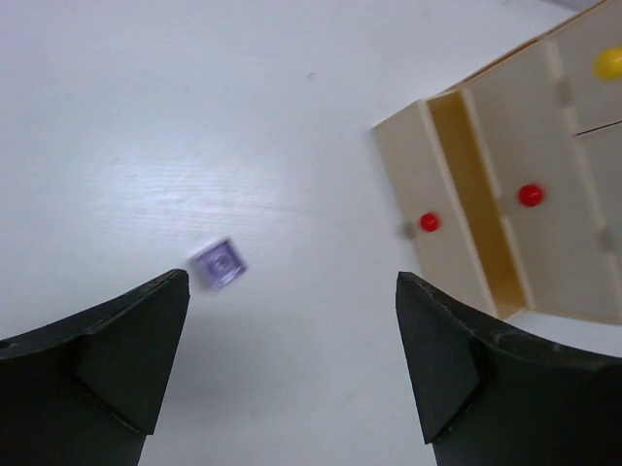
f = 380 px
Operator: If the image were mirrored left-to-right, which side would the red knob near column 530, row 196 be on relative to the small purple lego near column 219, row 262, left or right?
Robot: Left
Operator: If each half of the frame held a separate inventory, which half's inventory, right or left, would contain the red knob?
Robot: Right
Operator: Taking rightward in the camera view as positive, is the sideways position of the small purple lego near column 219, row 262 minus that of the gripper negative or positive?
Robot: Negative
